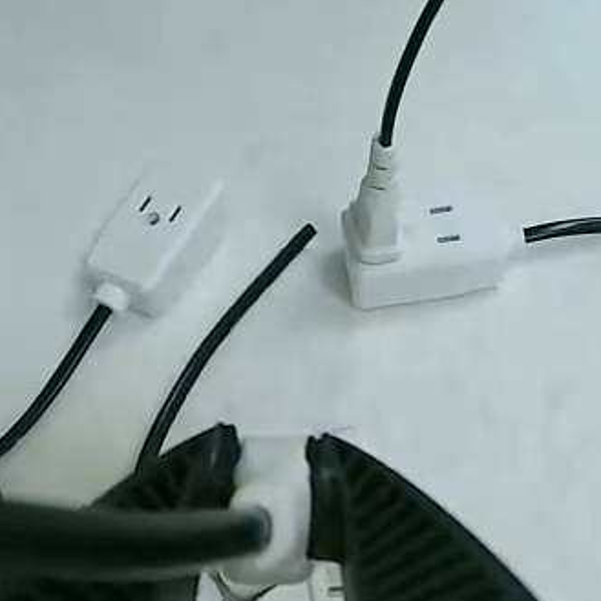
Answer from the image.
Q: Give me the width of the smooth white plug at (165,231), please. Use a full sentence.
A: The real-world width of the smooth white plug at (165,231) is close to 34 millimetres.
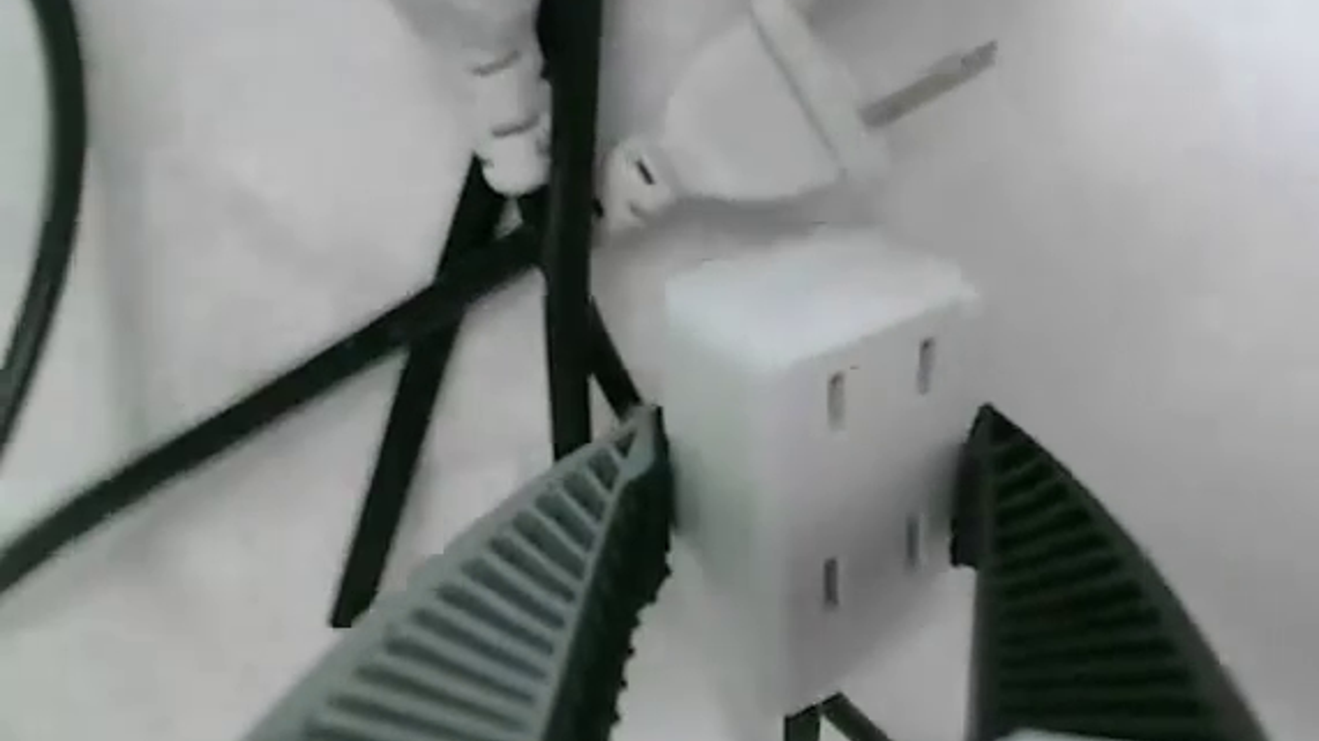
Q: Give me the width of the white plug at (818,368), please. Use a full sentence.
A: The real-world width of the white plug at (818,368) is close to 29 millimetres.
